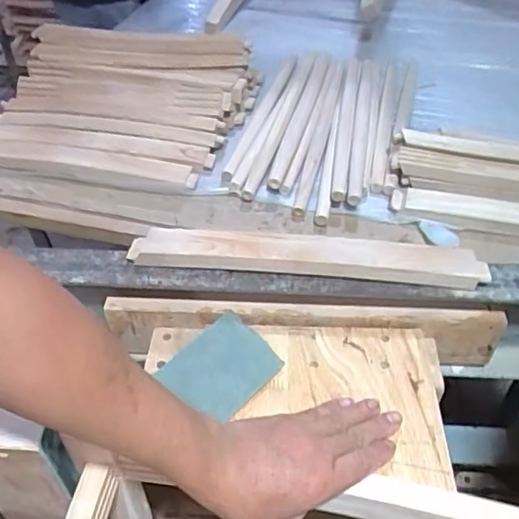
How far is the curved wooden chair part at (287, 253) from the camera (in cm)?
61.2
